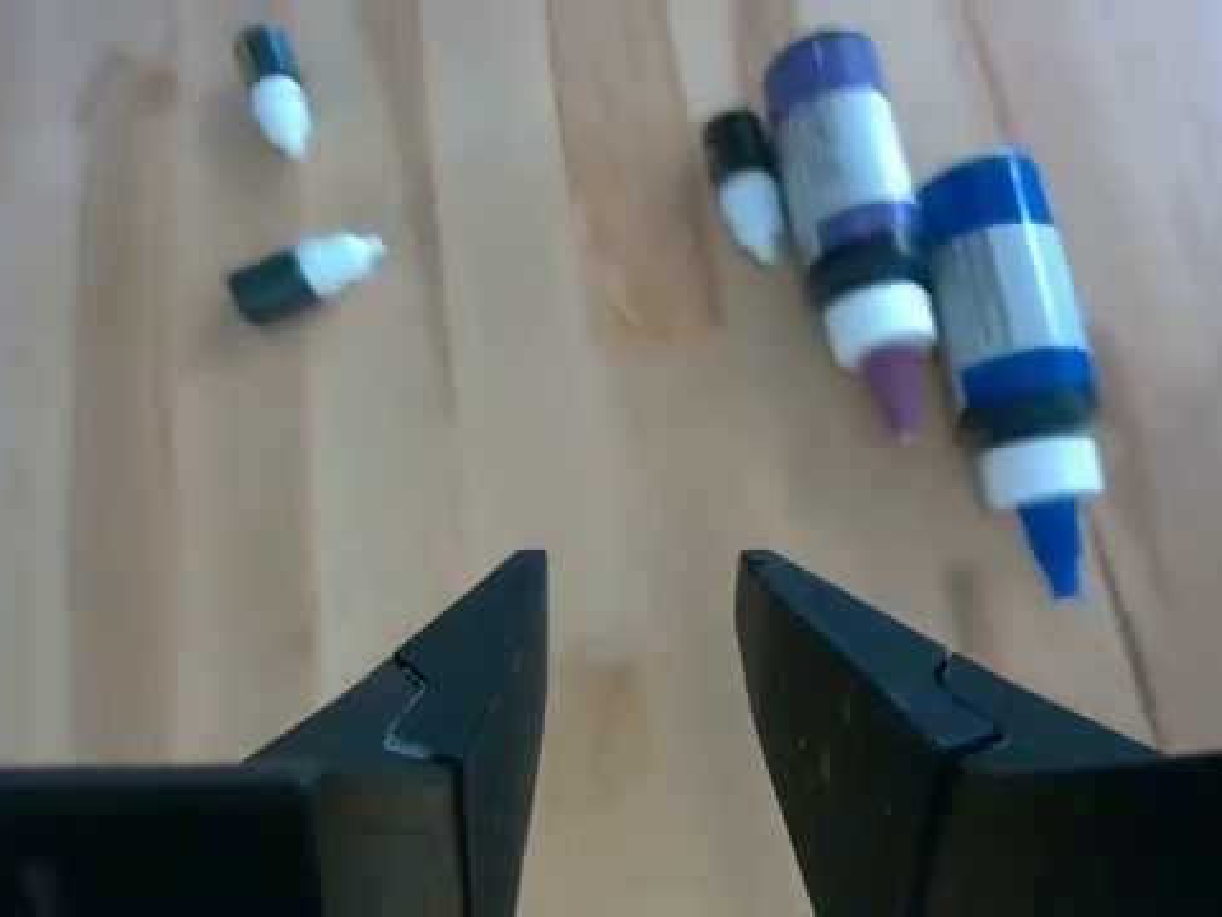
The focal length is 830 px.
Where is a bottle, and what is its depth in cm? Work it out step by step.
Pixel: (1006, 294)
Edge pixels: (975, 158), (1069, 597)
Span in the image = √((1069 − 975)² + (597 − 158)²) = 449 px
Actual span ≈ 12.2 cm
Depth = focal length × actual span / span in the image = 830 × 12.2 / 449 = 22.6 cm
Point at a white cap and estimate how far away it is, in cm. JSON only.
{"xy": [1039, 469], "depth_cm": 21.2}
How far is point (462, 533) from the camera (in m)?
0.247
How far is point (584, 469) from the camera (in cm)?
24.9
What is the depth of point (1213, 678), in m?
0.220
